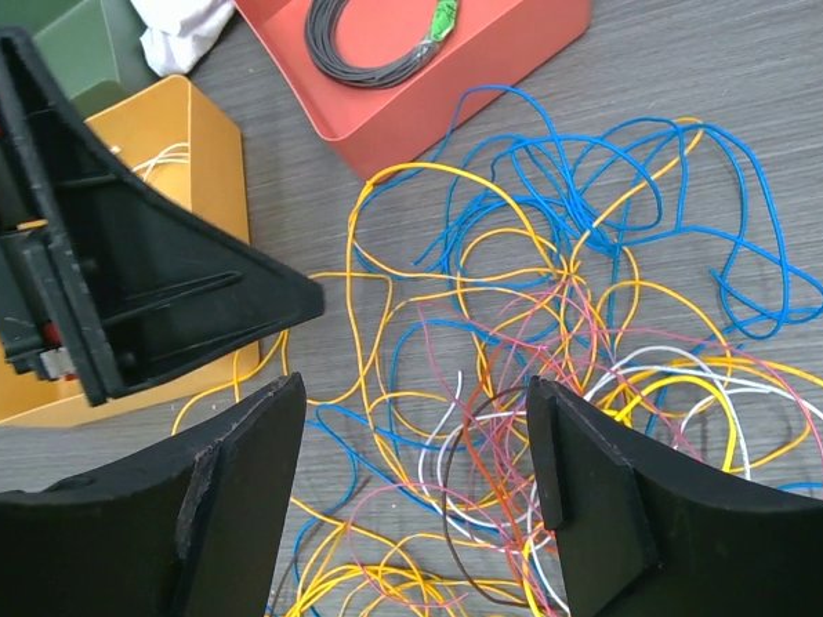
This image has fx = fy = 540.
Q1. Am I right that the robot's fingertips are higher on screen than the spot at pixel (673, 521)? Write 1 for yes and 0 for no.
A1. 1

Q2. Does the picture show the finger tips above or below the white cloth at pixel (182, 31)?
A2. below

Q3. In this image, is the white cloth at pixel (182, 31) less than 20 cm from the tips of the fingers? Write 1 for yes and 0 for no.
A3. 0

